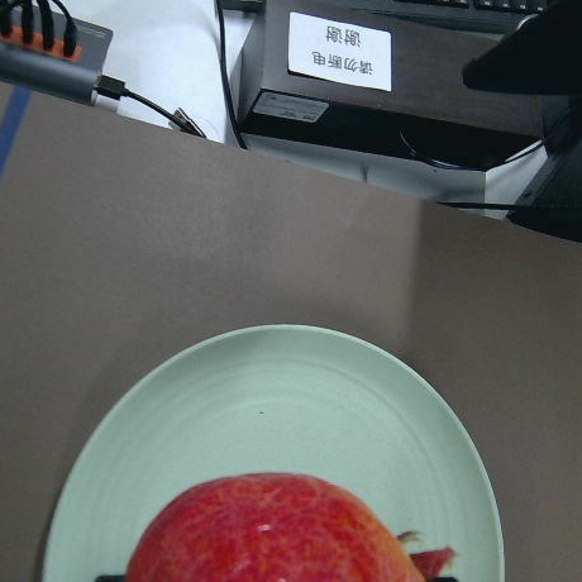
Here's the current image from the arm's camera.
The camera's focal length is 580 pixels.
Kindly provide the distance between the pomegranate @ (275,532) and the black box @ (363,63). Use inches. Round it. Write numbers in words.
Fifteen inches
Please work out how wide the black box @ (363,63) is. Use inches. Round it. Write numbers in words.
Four inches
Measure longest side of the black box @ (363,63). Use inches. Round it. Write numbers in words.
Nine inches
